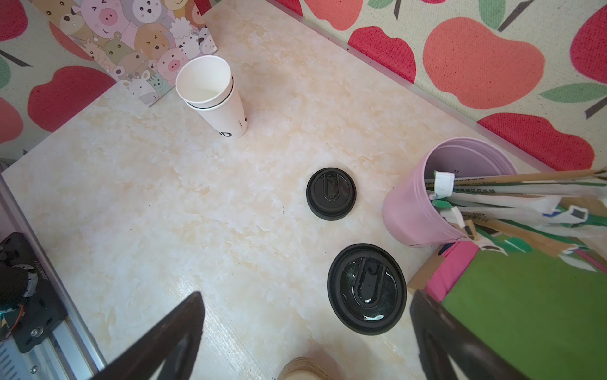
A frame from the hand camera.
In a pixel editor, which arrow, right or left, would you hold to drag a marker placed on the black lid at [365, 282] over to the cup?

left

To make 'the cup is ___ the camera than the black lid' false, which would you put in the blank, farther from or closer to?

closer to

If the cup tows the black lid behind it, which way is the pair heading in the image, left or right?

left

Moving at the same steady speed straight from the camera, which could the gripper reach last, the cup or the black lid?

the cup

